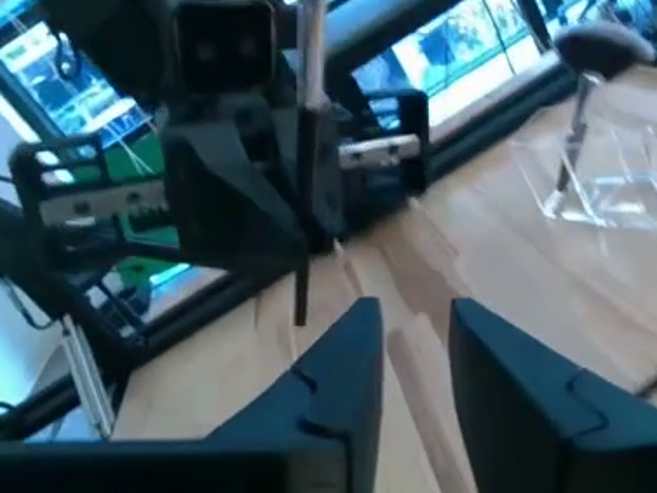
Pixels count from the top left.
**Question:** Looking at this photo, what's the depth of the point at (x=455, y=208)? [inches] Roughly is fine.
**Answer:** It's about 24 inches away.

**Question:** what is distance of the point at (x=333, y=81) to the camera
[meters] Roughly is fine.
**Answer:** The camera is 1.02 meters from the point at (x=333, y=81).

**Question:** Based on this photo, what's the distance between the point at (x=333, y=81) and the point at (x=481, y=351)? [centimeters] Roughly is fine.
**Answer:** Best guess: 98 centimeters.

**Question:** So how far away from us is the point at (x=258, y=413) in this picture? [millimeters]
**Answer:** I'd estimate 64 millimeters.

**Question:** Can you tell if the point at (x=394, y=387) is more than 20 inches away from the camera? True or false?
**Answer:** false

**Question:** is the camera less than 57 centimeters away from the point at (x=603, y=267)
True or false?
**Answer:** true

